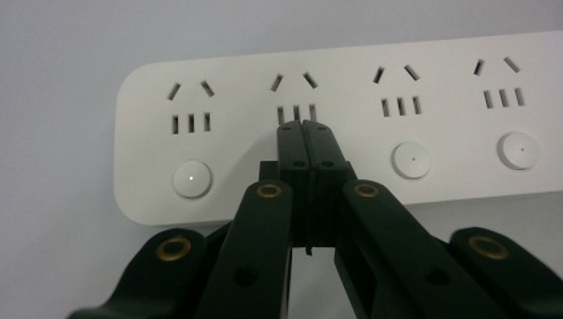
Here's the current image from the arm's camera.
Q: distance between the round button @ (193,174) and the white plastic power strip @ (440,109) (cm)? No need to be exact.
Roughly 10 cm in a straight line.
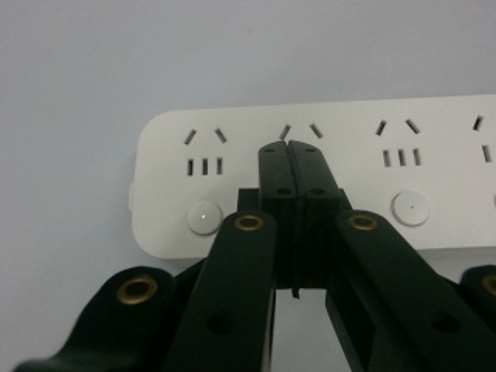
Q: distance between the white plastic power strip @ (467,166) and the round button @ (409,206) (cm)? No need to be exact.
Roughly 3 cm in a straight line.
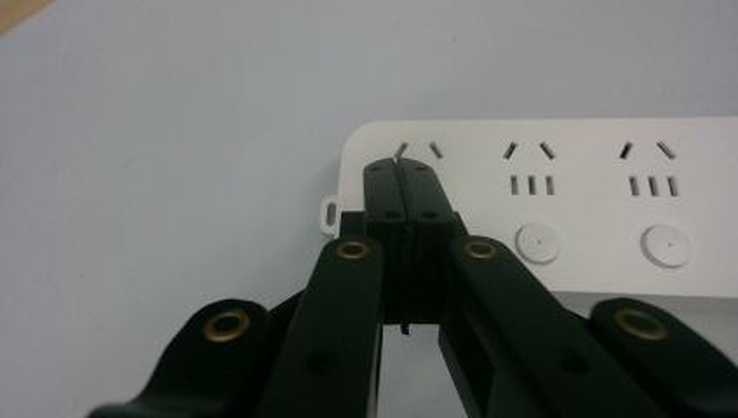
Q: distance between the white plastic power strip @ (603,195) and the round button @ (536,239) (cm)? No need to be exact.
Roughly 3 cm in a straight line.
